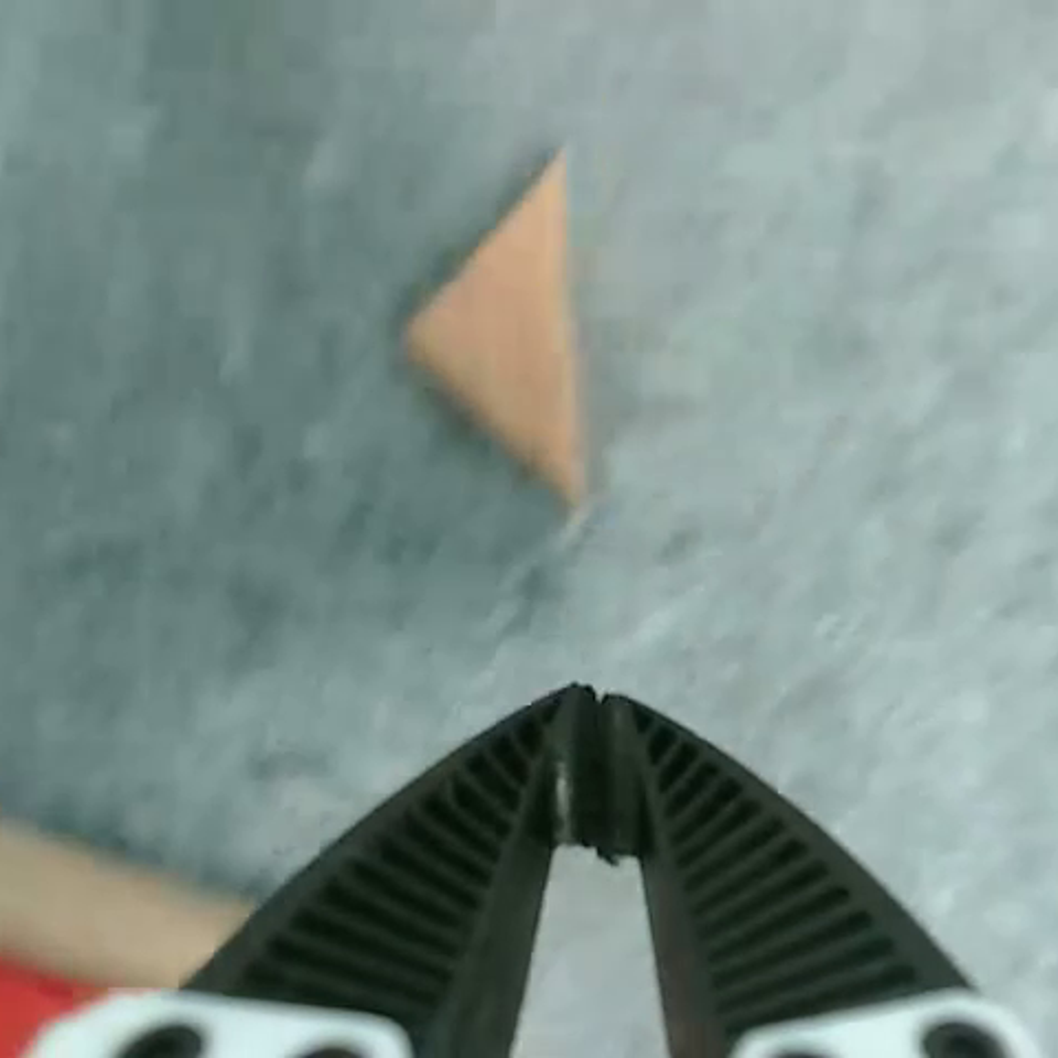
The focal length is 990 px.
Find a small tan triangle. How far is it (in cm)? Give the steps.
Pixel: (510, 340)
Endpoints: (406, 340), (575, 327)
Size in pixels = √((575 - 406)² + (340 - 327)²) = 169 px
Physical size ≈ 2.6 cm
Distance from the camera = focal length × physical size / size in pixels = 990 × 2.6 / 169 = 15.2 cm
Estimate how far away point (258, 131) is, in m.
0.15
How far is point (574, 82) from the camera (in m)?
0.15
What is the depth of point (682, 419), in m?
0.15
